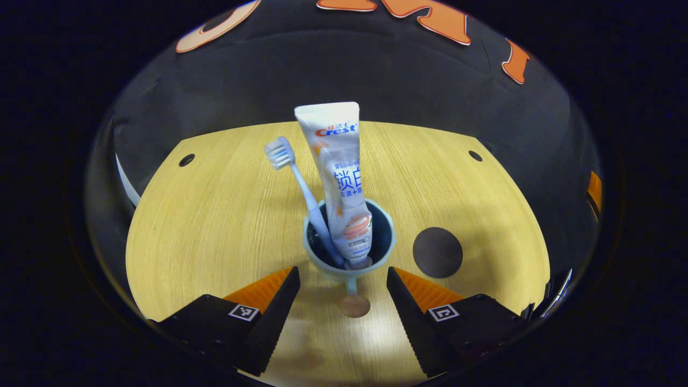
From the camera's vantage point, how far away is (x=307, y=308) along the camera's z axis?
17.7cm

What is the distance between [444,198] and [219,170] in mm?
504

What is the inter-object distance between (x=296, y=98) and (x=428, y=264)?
53.0 cm

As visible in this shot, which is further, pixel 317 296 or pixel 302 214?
pixel 302 214

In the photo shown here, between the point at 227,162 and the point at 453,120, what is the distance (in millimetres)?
738

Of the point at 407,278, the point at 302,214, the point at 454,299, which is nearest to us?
the point at 454,299

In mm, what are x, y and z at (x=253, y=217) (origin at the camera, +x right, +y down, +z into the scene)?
(-142, 38, 246)

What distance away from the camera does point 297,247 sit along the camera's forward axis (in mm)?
226

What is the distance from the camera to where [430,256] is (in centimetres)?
23.3

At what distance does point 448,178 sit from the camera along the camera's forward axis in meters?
0.358

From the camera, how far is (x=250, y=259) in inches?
7.95

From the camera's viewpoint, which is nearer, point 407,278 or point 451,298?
point 451,298

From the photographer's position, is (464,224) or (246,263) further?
(464,224)

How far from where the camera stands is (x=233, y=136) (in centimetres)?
40.8

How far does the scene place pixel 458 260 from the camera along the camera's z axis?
0.230 metres

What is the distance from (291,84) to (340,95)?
0.465ft

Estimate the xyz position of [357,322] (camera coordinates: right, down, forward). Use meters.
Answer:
(0.019, 0.192, 0.170)

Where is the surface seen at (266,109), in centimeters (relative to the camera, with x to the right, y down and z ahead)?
(-22.5, -28.8, 40.8)

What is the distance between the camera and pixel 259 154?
0.358m

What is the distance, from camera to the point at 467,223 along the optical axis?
0.920 ft

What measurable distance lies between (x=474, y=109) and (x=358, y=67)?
46.4 centimetres

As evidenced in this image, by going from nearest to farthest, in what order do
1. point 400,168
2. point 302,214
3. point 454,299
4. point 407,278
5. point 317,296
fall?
point 454,299, point 407,278, point 317,296, point 302,214, point 400,168

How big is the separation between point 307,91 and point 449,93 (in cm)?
44.3
